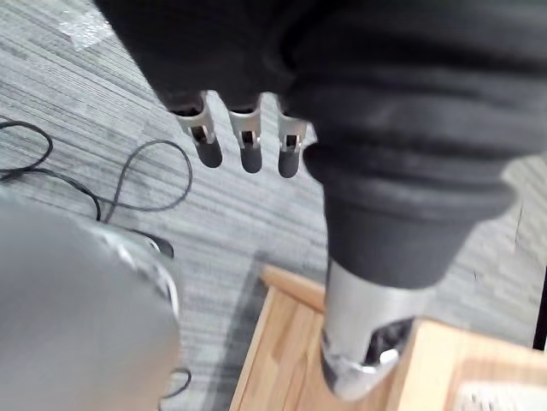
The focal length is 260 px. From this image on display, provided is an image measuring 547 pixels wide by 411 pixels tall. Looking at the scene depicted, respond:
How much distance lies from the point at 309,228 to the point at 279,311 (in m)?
0.29

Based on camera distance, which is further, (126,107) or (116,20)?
(126,107)

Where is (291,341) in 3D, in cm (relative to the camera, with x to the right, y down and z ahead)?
(2.0, 20.2, 40.9)

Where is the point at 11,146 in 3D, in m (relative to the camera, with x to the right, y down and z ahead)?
(-0.470, -0.118, 0.447)

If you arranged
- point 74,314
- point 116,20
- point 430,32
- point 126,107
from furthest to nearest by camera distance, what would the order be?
point 126,107
point 74,314
point 116,20
point 430,32

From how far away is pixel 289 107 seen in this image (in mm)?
61

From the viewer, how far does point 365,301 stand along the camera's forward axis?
2.67 inches

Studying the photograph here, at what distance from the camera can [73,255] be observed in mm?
149

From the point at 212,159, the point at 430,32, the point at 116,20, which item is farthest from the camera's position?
the point at 212,159

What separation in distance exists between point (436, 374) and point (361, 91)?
0.31m

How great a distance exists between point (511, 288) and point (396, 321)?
158.0cm

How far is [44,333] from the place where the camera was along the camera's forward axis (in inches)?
4.72

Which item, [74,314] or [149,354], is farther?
[149,354]

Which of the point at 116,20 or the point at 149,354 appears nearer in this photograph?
the point at 116,20

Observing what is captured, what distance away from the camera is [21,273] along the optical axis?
0.402 ft

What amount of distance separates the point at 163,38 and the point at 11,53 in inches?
25.16

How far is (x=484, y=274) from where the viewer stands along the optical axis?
3.609ft

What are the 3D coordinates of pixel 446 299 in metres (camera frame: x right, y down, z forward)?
(0.644, 0.327, 0.990)

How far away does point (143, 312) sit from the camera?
0.18 meters

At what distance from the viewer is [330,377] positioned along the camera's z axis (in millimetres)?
93

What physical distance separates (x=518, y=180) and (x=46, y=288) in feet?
5.48

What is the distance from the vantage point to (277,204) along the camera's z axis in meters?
0.67

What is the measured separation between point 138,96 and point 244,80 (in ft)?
1.90
